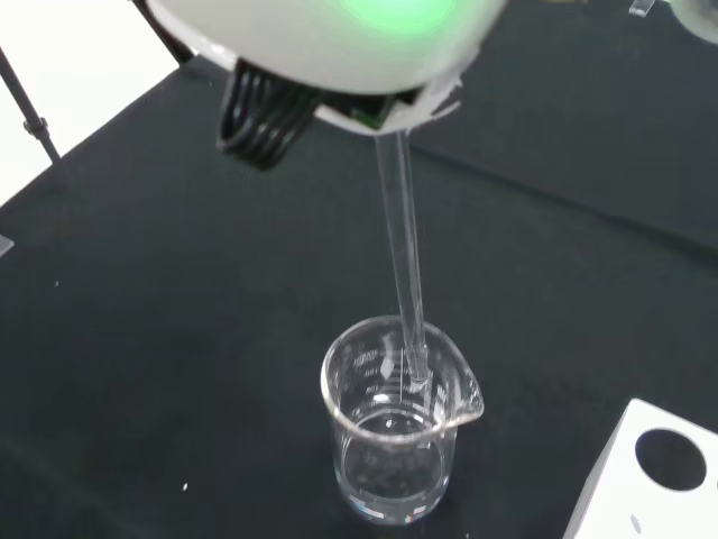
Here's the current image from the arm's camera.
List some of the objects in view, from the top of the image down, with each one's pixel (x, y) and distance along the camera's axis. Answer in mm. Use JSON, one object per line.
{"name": "black tripod", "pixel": [35, 125], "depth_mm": 1172}
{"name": "glass beaker", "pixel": [394, 435], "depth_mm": 390}
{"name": "white rack with holes", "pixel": [655, 476], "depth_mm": 300}

